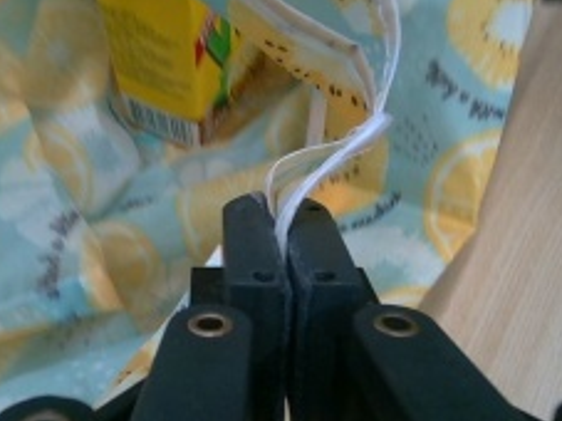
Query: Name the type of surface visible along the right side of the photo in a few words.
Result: A light wood-grain surface
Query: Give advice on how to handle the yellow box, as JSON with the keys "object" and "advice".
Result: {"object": "yellow box", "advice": "Grip it gently by opposite sides so that it isn't crushed."}
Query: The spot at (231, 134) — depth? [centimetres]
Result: That's 23.2 centimeters.
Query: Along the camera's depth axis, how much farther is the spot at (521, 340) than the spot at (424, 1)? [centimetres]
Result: 3.1 centimeters more distance.
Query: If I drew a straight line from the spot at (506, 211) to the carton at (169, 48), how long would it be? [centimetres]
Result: About 15.6 centimeters apart.
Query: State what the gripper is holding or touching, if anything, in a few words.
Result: The white edge of some patterned material
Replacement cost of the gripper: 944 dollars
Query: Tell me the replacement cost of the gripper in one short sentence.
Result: The gripper's replacement cost is 944 dollars.
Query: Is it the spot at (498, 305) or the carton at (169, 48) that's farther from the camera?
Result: I'd go with the spot at (498, 305).
